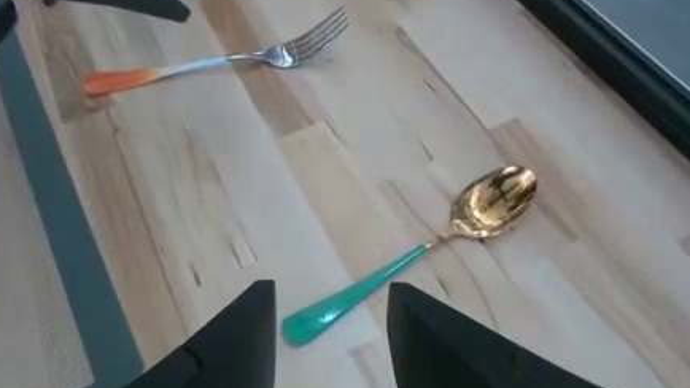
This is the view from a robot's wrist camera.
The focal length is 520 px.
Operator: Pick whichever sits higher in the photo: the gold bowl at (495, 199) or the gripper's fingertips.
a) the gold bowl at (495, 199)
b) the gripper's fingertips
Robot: a
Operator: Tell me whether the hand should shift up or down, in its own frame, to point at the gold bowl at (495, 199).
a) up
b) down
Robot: b
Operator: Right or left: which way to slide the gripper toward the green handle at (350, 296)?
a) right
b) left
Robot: a
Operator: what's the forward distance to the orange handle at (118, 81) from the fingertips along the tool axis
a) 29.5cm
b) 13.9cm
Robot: a
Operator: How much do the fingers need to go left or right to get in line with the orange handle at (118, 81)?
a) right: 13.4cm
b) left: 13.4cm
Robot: b
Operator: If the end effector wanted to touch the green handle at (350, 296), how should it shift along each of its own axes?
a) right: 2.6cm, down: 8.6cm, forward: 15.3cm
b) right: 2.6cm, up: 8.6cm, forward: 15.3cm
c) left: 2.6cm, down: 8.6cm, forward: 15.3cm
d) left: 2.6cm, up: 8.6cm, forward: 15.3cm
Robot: a
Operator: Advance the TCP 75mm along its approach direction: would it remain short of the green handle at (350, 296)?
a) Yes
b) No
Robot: a
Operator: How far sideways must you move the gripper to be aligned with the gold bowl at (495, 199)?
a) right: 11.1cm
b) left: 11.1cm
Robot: a
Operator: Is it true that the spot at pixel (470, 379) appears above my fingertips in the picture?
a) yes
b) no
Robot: b
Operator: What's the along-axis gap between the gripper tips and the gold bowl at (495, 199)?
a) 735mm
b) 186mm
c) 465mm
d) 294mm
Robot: b
